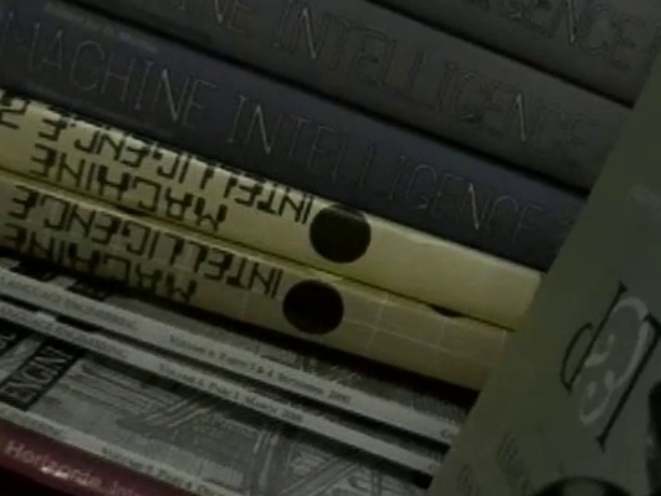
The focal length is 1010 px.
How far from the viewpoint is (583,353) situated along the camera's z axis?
0.304 metres

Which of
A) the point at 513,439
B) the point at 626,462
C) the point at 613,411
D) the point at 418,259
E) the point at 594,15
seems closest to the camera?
the point at 626,462

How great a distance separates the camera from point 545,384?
1.060 ft

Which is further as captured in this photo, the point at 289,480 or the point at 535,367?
the point at 289,480

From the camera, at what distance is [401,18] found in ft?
1.257

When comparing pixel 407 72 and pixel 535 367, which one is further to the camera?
pixel 407 72

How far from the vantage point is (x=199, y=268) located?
0.407 meters

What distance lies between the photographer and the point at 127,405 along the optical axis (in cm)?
39.2

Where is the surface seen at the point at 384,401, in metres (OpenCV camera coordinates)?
(0.022, 0.062, 0.406)

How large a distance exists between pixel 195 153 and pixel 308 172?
43 mm

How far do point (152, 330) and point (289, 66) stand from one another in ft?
0.370

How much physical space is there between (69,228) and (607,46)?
0.214 meters

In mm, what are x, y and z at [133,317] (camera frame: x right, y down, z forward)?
(-72, 27, 405)

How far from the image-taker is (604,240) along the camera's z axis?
0.326 metres

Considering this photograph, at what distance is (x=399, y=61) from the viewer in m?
0.387

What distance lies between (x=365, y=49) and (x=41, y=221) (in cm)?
13.7

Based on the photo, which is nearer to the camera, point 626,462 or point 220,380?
point 626,462

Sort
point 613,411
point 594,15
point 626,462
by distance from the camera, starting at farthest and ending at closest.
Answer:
point 594,15 → point 613,411 → point 626,462

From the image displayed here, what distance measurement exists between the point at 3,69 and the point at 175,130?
0.205 ft

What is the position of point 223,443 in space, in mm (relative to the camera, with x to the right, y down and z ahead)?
(-39, 75, 394)

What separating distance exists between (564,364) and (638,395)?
0.059m

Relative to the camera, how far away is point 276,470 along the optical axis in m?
0.389

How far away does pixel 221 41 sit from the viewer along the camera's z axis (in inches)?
15.47
